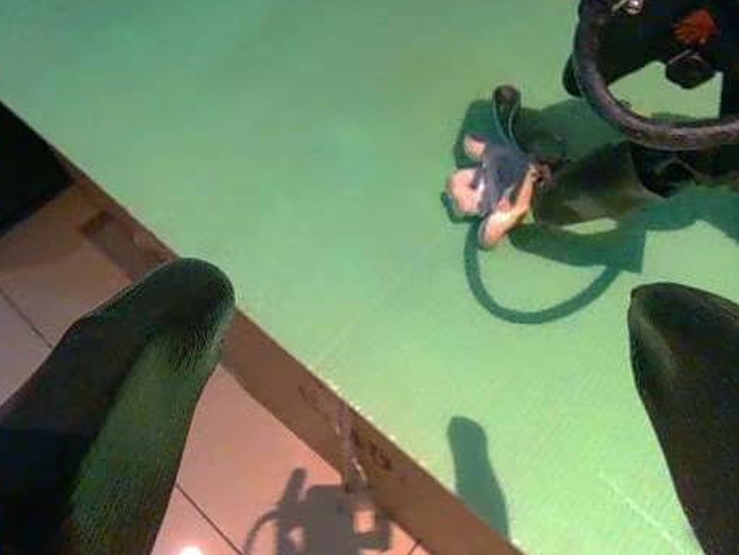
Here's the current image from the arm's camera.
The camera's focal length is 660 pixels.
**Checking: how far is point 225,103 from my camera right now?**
32.5 centimeters

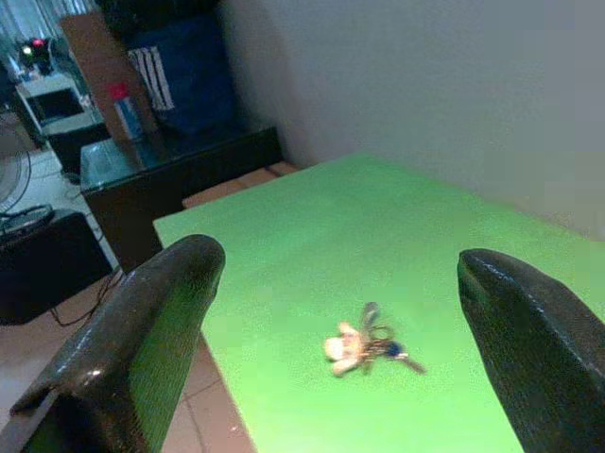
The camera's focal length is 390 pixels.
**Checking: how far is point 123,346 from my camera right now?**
6.2 centimeters

